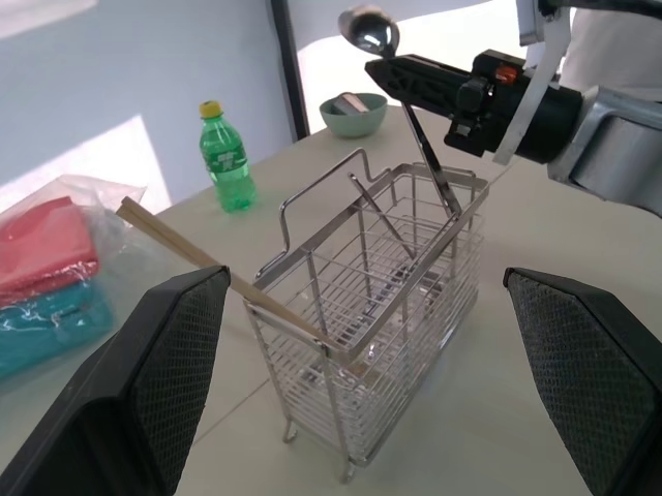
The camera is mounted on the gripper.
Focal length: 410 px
Based on this photo, what's the distance between the spot at pixel (x=328, y=475) and the spot at pixel (x=193, y=295)?
A: 12.2 centimeters
B: 26.4 centimeters
B

Give me the range from the camera to the spot at pixel (x=617, y=391).
A: 10.3 centimeters
B: 6.4 centimeters
B

I want to know how far the spot at pixel (x=499, y=119) is from the camera.
A: 51.4 centimeters
B: 24.4 centimeters
C: 108.5 centimeters
D: 228.9 centimeters
B

what is distance of the spot at pixel (x=632, y=423) to the camera
A: 6.1 centimeters
B: 9.1 centimeters
A

